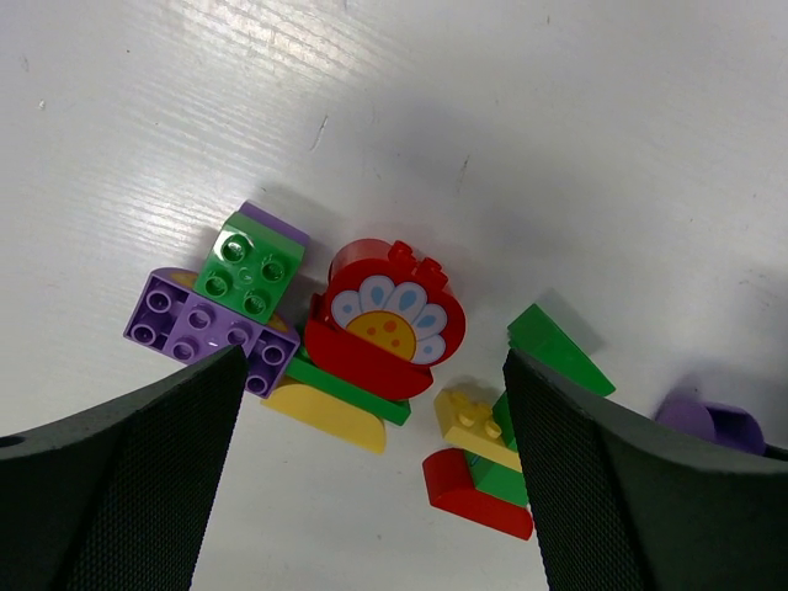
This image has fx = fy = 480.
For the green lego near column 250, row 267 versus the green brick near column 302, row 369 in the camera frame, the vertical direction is up.
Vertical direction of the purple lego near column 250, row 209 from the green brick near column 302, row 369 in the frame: up
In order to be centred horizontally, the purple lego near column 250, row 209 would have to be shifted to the right.
